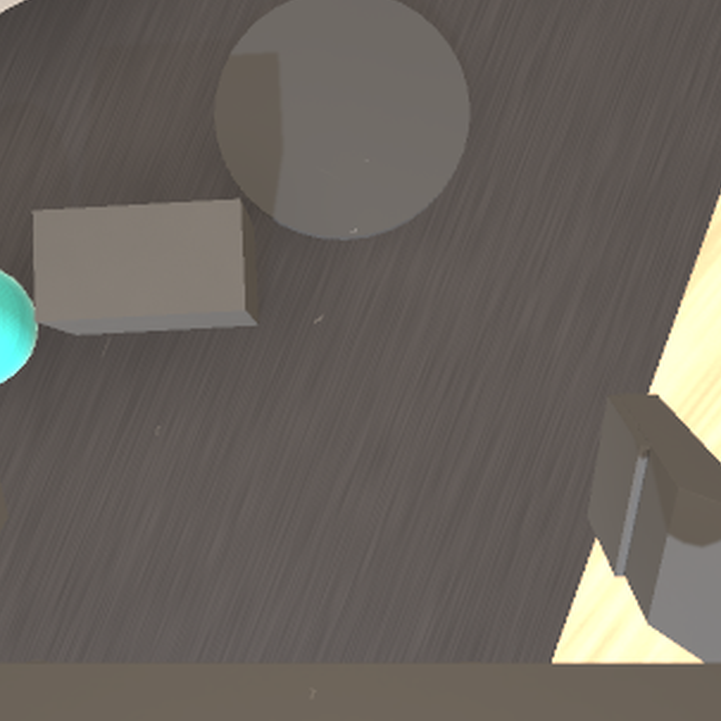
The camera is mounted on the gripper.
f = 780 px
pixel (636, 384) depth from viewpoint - 262mm.
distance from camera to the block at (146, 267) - 226mm.
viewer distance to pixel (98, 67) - 267mm.
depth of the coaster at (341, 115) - 263mm.
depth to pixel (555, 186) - 267mm.
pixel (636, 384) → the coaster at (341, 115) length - 134mm.
